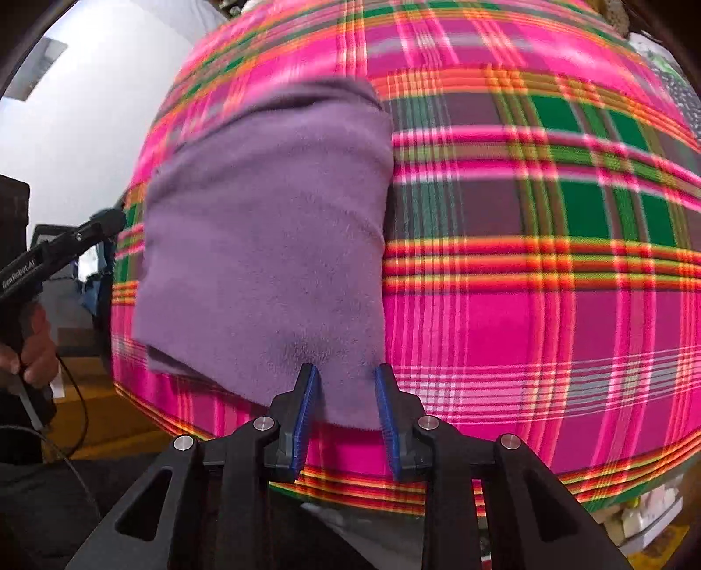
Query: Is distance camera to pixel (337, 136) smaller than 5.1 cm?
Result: No.
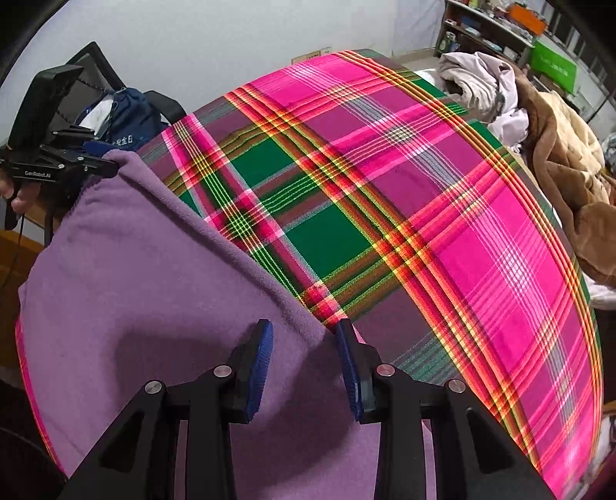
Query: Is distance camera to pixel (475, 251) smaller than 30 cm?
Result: Yes.
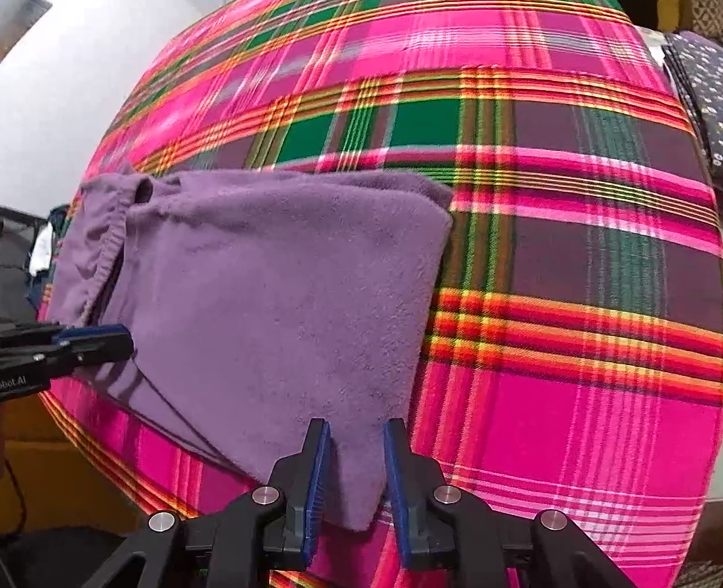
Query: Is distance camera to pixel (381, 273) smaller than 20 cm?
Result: Yes.
